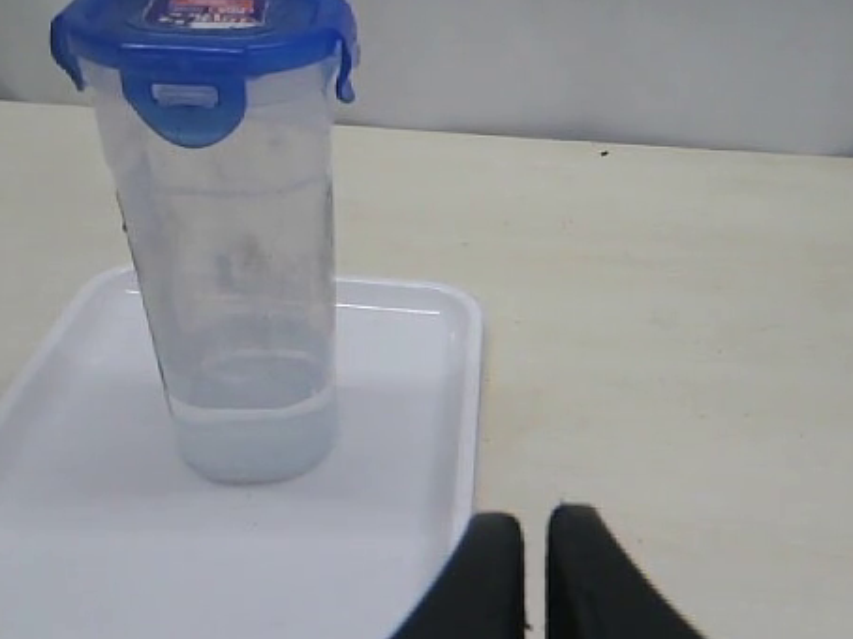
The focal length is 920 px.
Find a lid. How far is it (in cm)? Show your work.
Pixel: (192, 27)
Opposite edges: (53, 24), (355, 39)
Size in pixels = √((355 − 53)² + (39 − 24)²) = 302 px
Actual size ≈ 8.4 cm
Distance from the camera = focal length × actual size / size in pixels = 920 × 8.4 / 302 = 25.6 cm
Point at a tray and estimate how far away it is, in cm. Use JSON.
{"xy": [96, 596], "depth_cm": 33.7}
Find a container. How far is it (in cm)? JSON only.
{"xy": [213, 74], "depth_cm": 25.7}
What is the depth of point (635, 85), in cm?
66.4
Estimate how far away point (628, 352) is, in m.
0.48
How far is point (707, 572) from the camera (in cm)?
36.9
